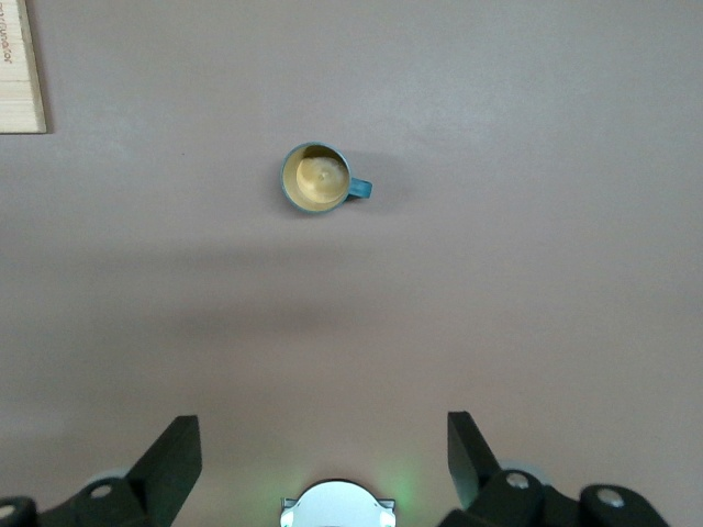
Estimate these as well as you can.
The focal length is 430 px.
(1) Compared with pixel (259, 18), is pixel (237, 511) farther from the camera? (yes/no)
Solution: yes
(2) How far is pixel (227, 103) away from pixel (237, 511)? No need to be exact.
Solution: 65 centimetres
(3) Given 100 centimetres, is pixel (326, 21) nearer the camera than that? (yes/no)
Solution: yes
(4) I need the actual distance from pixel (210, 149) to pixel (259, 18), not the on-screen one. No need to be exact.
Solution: 18 centimetres
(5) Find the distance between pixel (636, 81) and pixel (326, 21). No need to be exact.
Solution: 41 centimetres
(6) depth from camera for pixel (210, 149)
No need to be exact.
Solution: 58 centimetres
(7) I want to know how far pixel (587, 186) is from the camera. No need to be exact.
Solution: 57 centimetres
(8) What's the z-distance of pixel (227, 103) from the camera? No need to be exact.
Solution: 57 centimetres
